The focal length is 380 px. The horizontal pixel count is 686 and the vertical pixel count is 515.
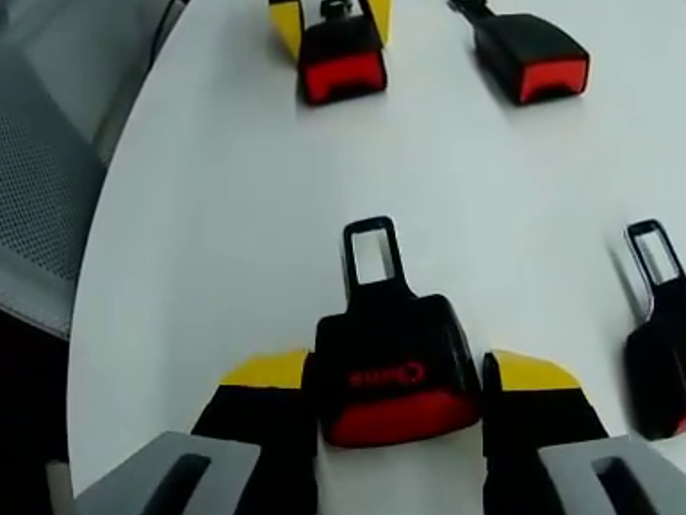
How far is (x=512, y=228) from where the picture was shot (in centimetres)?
14.6

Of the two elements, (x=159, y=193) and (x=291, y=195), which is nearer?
(x=291, y=195)

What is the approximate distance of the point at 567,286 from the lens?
0.421ft

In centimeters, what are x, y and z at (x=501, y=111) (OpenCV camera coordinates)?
(8.5, -7.7, 17.9)

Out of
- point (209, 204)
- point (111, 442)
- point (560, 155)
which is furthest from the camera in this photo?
point (209, 204)

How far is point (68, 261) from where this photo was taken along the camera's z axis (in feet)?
0.673

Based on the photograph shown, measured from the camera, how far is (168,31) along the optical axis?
0.365 m

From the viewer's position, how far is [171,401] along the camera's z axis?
0.141m

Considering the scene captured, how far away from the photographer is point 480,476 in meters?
0.105

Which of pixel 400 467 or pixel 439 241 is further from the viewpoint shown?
pixel 439 241

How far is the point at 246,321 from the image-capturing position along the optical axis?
0.153m

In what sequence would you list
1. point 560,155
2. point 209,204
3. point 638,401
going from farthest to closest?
1. point 209,204
2. point 560,155
3. point 638,401

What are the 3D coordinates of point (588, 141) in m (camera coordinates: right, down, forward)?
(0.125, -0.055, 0.156)

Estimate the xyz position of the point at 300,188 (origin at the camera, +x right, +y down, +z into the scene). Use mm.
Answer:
(-21, -33, 182)

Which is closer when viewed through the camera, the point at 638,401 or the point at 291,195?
the point at 638,401

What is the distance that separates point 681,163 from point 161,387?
277 millimetres

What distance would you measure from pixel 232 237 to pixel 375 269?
0.071 meters

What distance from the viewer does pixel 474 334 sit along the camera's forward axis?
130 millimetres

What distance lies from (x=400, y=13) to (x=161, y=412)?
310mm

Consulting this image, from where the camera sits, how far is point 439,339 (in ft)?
0.369

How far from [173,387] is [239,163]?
0.403 ft

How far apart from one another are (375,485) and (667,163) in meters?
0.201

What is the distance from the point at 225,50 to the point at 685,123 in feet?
1.154
